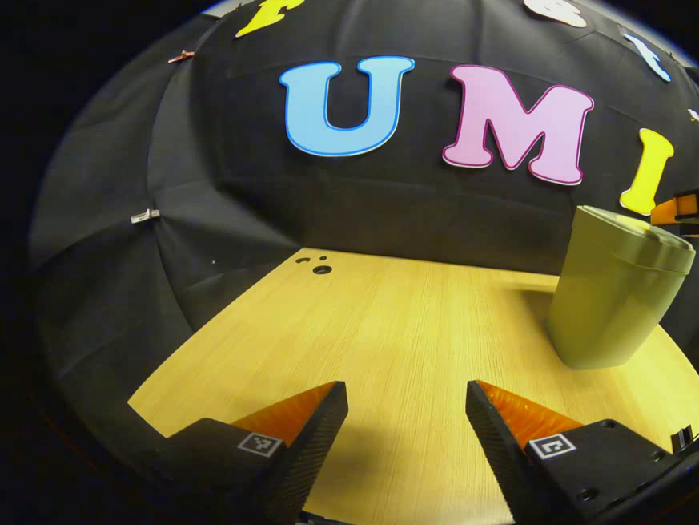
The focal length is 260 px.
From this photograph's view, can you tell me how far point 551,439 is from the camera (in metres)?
0.05

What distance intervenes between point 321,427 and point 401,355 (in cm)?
32.9

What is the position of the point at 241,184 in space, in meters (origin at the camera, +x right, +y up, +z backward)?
(-0.342, 0.261, -0.709)

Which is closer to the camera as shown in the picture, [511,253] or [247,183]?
[511,253]

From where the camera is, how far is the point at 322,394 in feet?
0.43

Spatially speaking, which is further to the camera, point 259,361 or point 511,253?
point 511,253

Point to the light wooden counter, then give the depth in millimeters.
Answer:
(377, 329), 476 millimeters

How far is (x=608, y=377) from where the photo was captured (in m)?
0.23

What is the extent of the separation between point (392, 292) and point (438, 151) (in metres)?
0.40

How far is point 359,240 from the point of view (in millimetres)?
756

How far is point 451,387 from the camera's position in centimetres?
31.9

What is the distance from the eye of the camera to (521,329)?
0.42 metres

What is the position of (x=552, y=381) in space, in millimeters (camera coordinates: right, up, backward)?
(312, -223, -277)

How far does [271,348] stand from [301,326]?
0.279 ft

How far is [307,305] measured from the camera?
564mm

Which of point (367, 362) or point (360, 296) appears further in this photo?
point (360, 296)

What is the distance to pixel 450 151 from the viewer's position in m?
0.51

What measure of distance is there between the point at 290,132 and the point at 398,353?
24.92 inches
